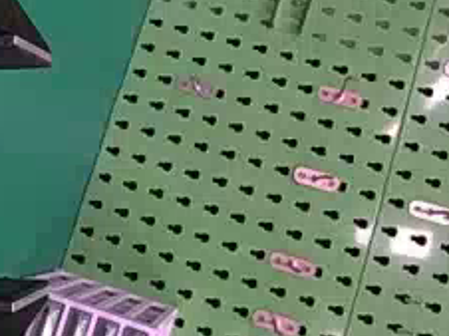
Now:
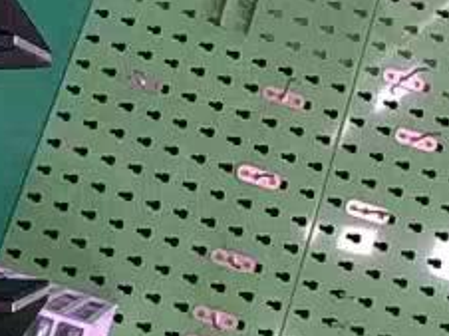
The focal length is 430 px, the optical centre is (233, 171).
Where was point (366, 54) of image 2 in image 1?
[425, 48]
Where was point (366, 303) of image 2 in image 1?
[434, 308]
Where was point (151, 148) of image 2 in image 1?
[208, 153]
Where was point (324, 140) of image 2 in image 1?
[384, 139]
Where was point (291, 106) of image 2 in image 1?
[347, 105]
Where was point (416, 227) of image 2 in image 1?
out of view
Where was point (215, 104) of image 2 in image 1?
[270, 106]
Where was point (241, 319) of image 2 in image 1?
[302, 324]
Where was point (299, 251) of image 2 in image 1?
[360, 255]
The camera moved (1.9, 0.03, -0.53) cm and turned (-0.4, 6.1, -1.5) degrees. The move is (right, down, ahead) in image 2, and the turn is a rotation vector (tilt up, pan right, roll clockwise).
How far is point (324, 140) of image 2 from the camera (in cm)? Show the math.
In image 1: (384, 139)
Lens distortion: small
Corrected for the turn = (384, 139) rotated by (0.4, -6.1, 1.5) degrees = (335, 140)
Shift in x = 335 - 324 = 11 px
Pixels from centre = 335 - 233 = 102 px
Depth = (focal length * move right - pixels from centre * move ahead) / shift = (430 * 1.9 - 102 * (-0.53)) / 11 = (817 - (-54.06)) / 11 = 871.06 / 11 = 79.2 cm
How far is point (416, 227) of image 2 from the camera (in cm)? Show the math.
In image 1: out of view, so can't triangulate
Estimated depth: about 76.2 cm
